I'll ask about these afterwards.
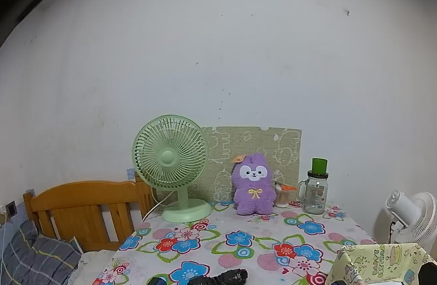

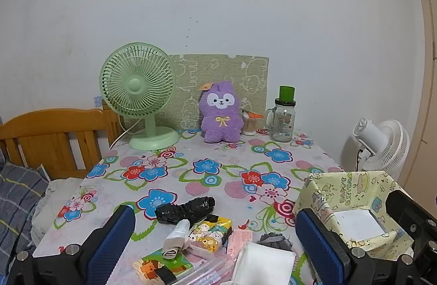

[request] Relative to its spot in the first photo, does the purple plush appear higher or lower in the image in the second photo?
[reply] higher
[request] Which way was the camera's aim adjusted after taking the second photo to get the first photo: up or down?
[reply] up
